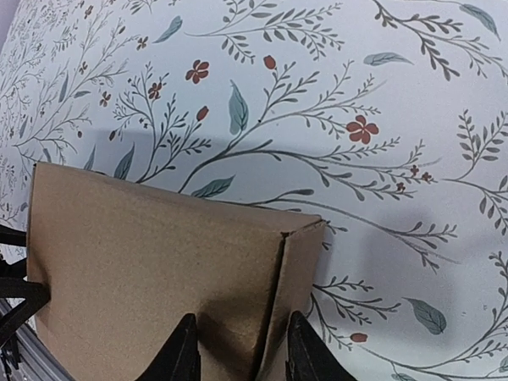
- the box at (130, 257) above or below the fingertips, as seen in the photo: Above
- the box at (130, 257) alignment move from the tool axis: Left by 1.8 inches; up by 0.4 inches
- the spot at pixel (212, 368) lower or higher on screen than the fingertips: Lower
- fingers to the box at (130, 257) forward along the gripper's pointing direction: 0.9 inches
